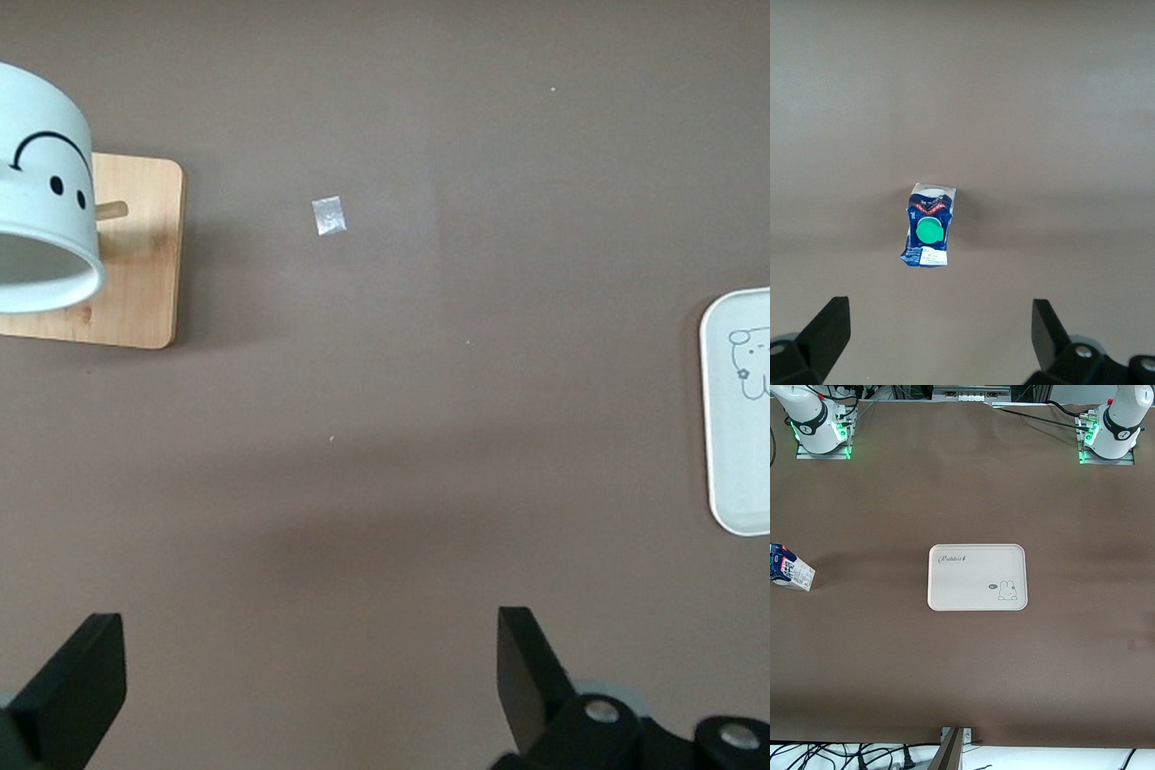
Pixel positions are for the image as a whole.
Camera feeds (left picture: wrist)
Prompt: Given the wrist camera frame, should the end effector be moved up or down to point directly at the small pale scrap at 330,218? Tell me briefly.
Response: Should be up.

Prompt: fingertips to the small pale scrap at 330,218, forward component along the approach axis only? In cm, please. Tell me briefly.
Response: Something like 39.5 centimeters.

